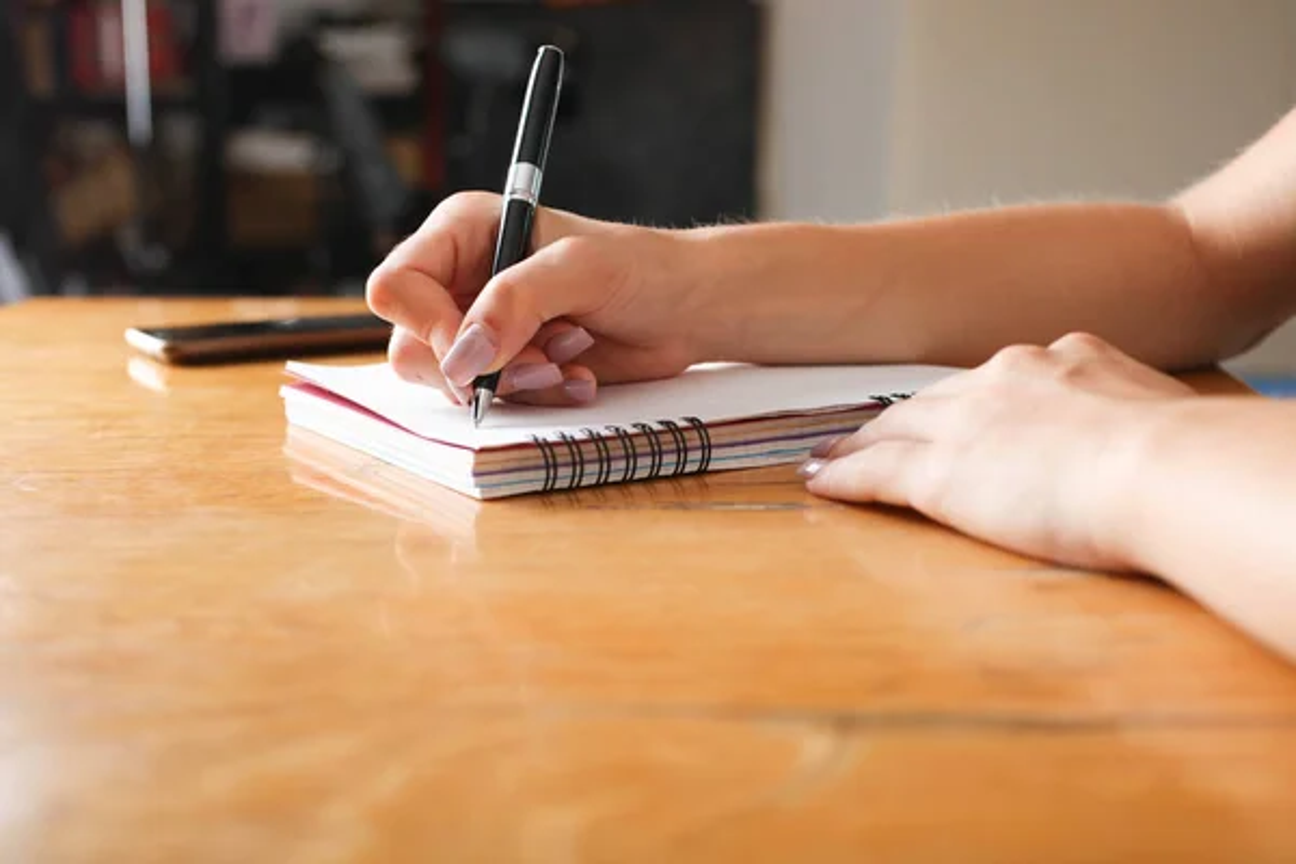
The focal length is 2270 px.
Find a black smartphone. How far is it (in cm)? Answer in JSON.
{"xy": [260, 338], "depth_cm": 95.3}
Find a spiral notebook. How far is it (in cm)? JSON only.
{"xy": [605, 426], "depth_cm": 71.2}
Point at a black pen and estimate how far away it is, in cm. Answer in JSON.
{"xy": [521, 189], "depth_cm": 80.1}
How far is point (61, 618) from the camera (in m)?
0.577
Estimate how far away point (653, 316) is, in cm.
81.0
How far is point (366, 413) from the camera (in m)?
0.748
